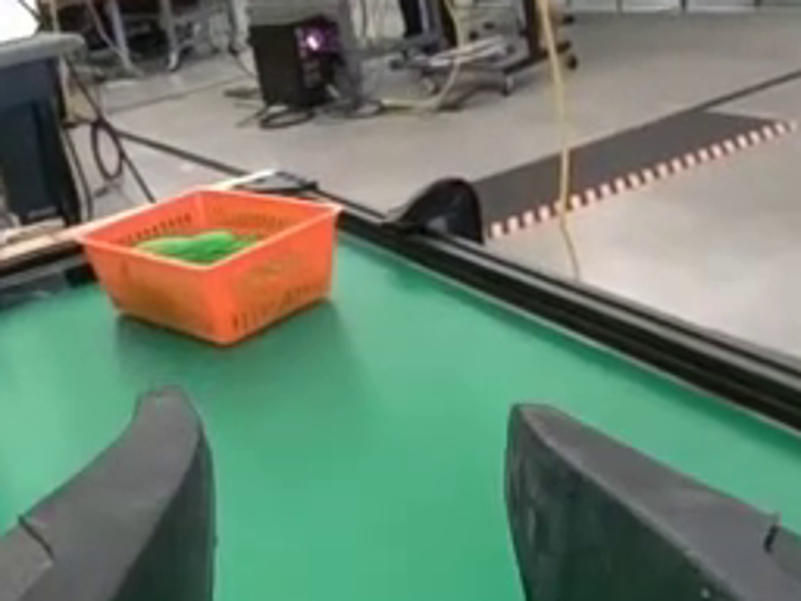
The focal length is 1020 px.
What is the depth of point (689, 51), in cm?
509.8
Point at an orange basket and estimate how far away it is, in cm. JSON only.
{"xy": [217, 302], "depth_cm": 59.7}
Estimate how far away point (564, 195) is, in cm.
339.0
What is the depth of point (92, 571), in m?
0.067
